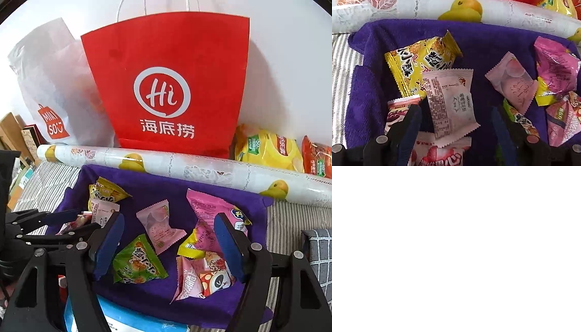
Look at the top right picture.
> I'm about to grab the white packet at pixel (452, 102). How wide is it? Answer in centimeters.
4.3 centimeters
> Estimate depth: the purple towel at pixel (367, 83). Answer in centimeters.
13.6 centimeters
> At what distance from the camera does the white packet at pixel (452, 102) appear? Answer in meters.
0.154 meters
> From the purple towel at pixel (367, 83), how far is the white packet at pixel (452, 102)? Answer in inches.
3.3 inches
